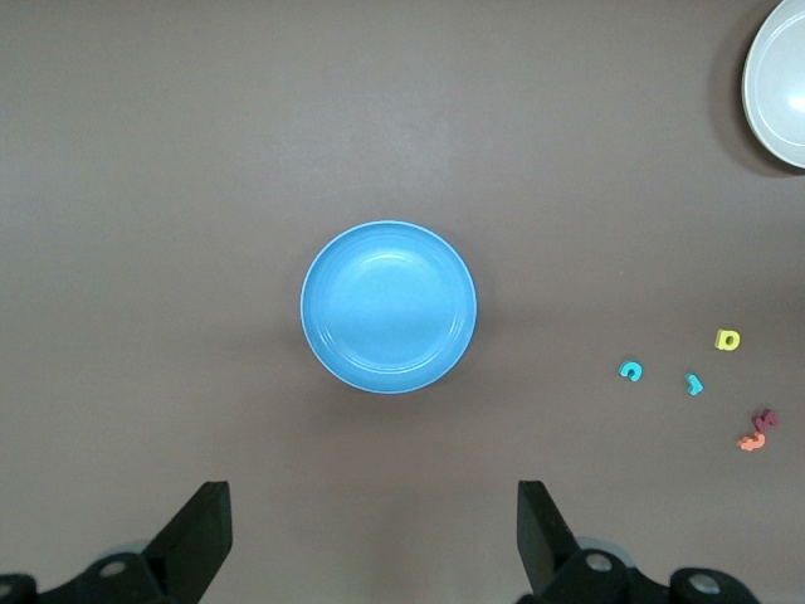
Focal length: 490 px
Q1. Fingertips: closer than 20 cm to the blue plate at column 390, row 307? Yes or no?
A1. no

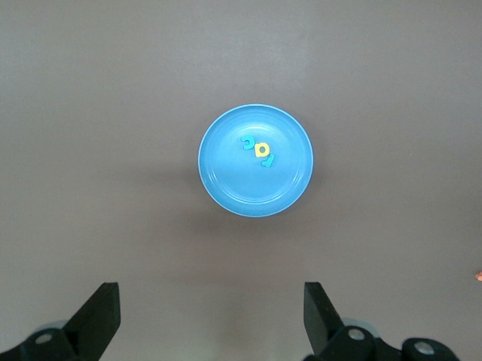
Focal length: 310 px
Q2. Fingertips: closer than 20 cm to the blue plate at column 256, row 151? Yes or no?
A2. no

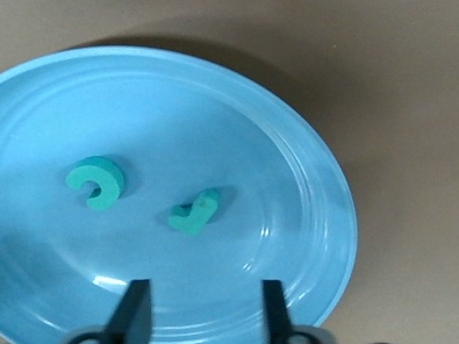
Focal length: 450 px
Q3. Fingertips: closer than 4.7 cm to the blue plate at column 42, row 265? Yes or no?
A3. no

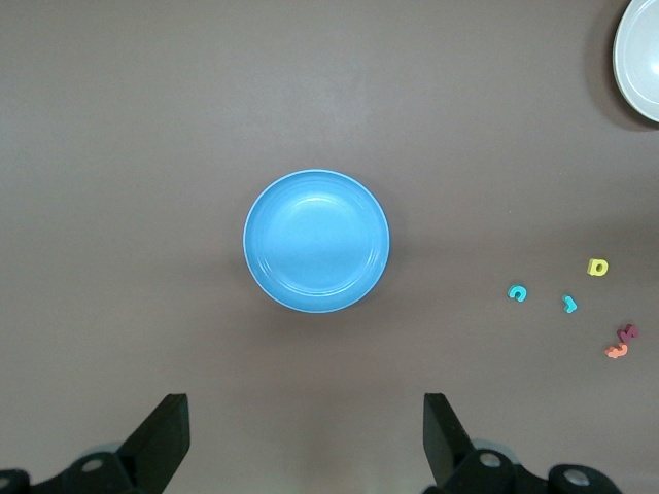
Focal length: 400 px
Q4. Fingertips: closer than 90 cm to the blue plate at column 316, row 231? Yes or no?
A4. yes

